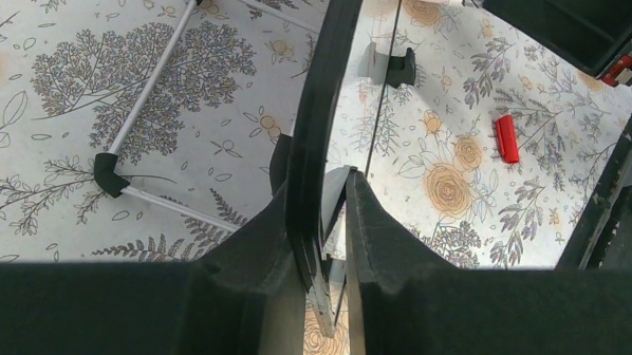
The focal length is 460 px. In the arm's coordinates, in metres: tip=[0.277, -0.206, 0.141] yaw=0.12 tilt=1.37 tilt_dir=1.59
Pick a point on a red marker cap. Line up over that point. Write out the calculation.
Red marker cap: pixel (507, 141)
Spot straight below the gripper: (235, 252)
Offset right in the image ≈ 0.216 m
Offset up in the image ≈ 0.107 m
Image right, in the arm's axes = (cos(yaw), sin(yaw)) = (cos(0.12), sin(0.12)) = (0.993, 0.120)
Image up, in the arm's axes = (-sin(yaw), cos(yaw)) = (-0.120, 0.993)
Move = offset right · image right + offset up · image up = 0.216 · (0.993, 0.120) + 0.107 · (-0.120, 0.993) = (0.202, 0.132) m
Target = tip + move = (0.277, -0.206) + (0.202, 0.132) = (0.479, -0.074) m
Length of the move = √(0.202² + 0.132²) = 0.241 m
Lined up before moving (within 0.02 m)? 0.241 ≥ 0.02, so no
